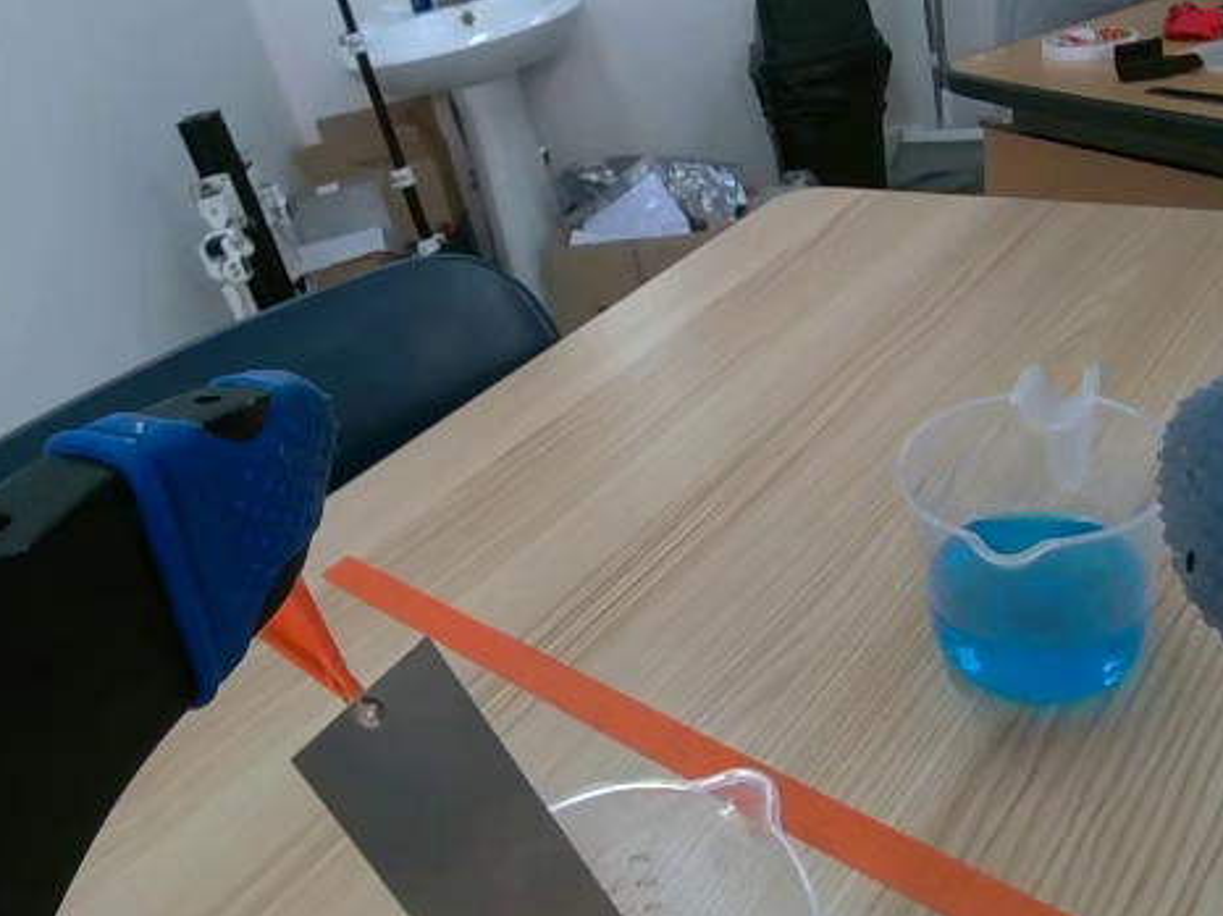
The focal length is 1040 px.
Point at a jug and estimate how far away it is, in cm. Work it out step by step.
Location: (1027, 484)
Opposite edges: (1030, 368), (1030, 702)
Apparent size = 702 - 368 = 334 px
Real size ~ 12.6 cm
Depth = focal length * real size / apparent size = 1040 * 12.6 / 334 = 39.2 cm
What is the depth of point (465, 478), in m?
0.593
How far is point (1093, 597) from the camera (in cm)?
33.4
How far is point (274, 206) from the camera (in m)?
1.995
